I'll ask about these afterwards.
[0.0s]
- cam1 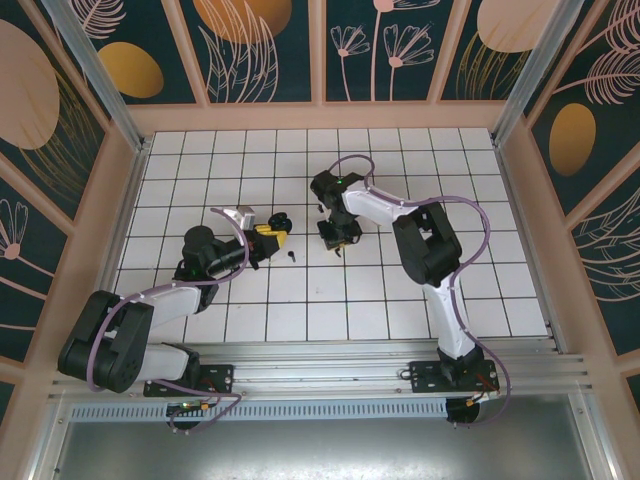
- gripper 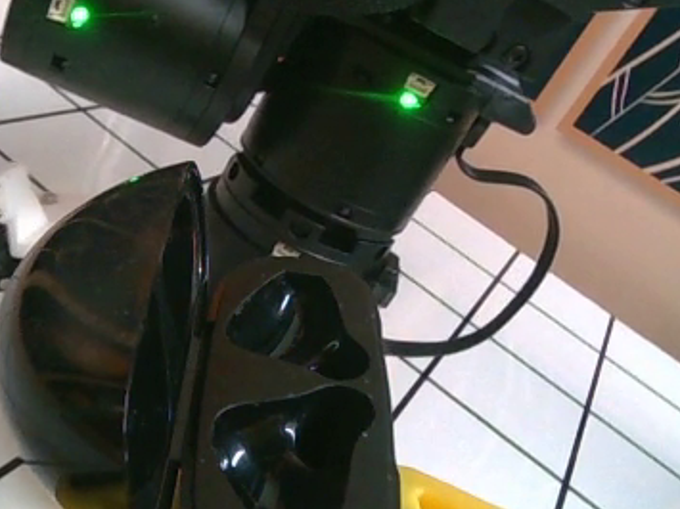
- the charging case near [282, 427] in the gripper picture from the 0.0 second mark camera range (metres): 0.078
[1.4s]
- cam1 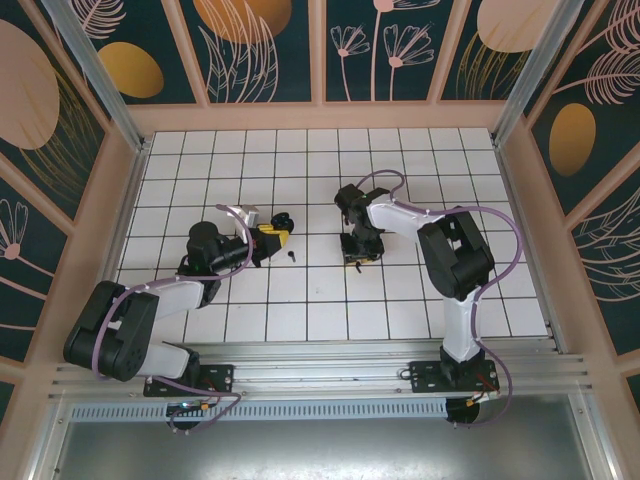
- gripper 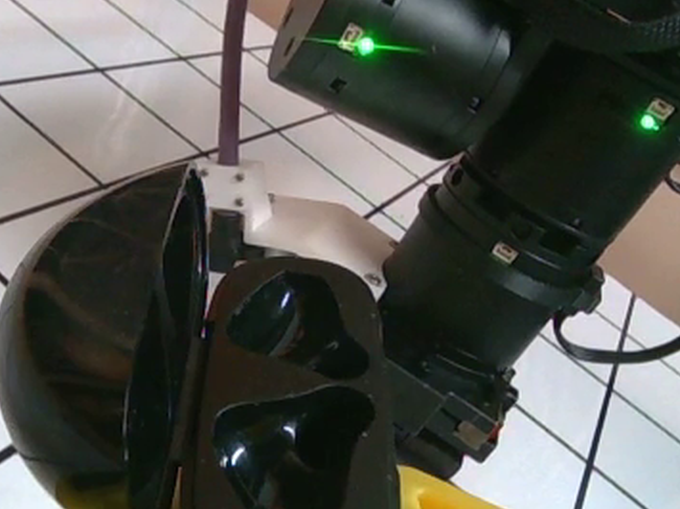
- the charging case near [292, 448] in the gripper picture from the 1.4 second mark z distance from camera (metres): 0.076
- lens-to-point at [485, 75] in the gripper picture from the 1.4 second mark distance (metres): 0.211
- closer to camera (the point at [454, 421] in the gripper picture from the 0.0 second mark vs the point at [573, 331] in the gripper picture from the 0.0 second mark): point at [454, 421] in the gripper picture from the 0.0 second mark
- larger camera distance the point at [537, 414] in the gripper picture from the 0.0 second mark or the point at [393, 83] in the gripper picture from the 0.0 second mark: point at [537, 414] in the gripper picture from the 0.0 second mark
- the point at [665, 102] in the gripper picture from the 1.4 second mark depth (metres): 0.217
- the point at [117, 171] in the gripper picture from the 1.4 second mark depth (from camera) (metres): 0.428
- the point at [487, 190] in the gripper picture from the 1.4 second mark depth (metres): 0.241
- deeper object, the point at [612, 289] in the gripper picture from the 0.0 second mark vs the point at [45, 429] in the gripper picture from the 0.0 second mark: point at [612, 289] in the gripper picture from the 0.0 second mark
